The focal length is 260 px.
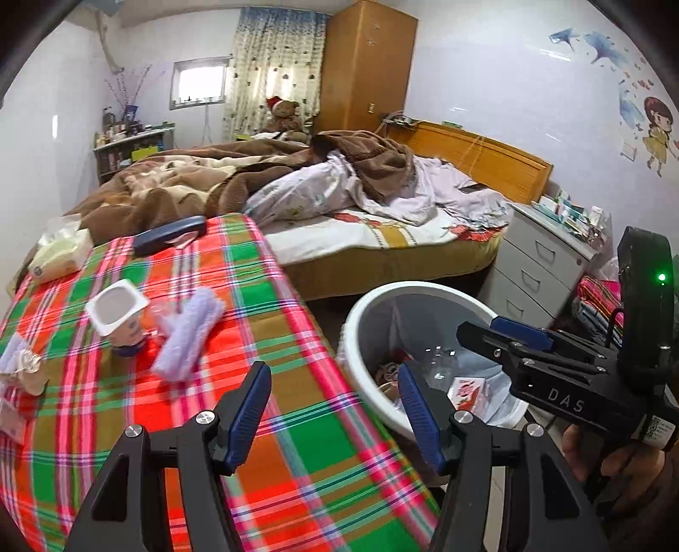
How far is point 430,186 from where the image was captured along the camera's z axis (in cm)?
103.2

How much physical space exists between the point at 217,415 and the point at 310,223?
0.73 meters

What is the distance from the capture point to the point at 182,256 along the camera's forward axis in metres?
0.36

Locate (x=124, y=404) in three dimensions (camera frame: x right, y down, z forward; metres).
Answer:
(-0.198, 0.099, 0.168)

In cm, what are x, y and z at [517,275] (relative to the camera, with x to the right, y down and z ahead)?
(74.3, -9.2, 88.8)

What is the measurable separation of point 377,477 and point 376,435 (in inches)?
1.47

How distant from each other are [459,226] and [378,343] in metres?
0.75

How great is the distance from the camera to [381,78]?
1.56 m

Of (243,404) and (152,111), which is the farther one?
(152,111)

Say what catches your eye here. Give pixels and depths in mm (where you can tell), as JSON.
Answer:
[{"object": "tissue pack", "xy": [60, 253]}, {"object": "yogurt cup", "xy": [117, 312], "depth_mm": 197}, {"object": "purple wrapper", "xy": [189, 336], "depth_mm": 219}, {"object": "table", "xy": [297, 425], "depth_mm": 195}, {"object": "dark case", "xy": [170, 234], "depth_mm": 369}]

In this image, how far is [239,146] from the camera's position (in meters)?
1.32

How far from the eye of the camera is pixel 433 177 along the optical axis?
3.950 feet

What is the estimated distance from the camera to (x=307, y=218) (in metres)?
0.77

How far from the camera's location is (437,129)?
4.828 feet

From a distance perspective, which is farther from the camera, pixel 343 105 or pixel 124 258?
pixel 343 105

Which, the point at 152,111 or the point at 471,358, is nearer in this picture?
the point at 471,358

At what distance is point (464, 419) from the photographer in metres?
0.07

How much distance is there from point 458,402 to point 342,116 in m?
2.21
